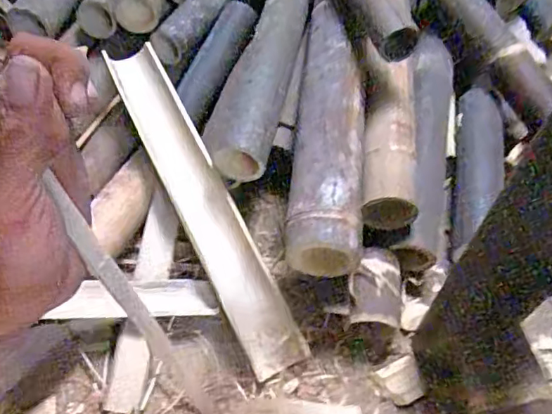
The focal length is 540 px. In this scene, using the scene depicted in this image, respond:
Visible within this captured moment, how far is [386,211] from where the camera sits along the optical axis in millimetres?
640

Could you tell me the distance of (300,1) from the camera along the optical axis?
797mm

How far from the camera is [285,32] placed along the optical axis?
0.795 metres

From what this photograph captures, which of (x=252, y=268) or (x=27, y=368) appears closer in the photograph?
(x=27, y=368)

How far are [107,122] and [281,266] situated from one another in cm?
31.5

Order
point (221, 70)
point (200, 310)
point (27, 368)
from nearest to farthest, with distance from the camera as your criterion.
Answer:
point (27, 368)
point (200, 310)
point (221, 70)

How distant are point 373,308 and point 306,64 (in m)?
0.342

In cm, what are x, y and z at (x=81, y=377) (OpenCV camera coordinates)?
(-22.8, 20.0, 61.1)

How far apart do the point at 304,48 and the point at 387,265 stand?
1.065 feet

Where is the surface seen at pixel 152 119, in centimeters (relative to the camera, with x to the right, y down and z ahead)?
(-17.1, -12.1, 73.0)

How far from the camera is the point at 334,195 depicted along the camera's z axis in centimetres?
61.1

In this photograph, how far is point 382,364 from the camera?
0.651 m

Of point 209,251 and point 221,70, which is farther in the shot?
point 221,70

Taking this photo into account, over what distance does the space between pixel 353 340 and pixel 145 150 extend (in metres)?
0.360

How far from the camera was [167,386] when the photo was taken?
2.042 ft

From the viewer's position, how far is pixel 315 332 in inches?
25.33

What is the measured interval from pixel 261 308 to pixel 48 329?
25.3cm

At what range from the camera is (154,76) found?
29.60 inches

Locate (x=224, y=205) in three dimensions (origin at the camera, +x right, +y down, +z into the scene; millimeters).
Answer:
(-67, -2, 692)

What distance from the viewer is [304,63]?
2.502 ft

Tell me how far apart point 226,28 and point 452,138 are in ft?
1.213

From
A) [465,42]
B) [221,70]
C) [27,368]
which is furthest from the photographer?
[465,42]

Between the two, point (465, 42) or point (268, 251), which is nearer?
point (268, 251)
